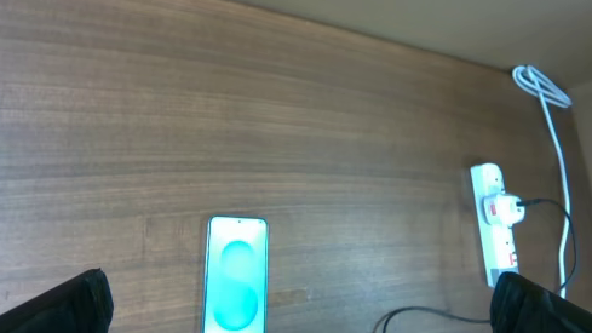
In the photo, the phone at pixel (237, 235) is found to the left of the gripper.
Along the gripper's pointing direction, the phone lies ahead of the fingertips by 28.5 cm.
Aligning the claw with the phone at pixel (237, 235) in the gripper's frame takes 7.8 cm left and 20.7 cm down.
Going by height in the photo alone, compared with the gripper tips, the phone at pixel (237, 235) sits higher.
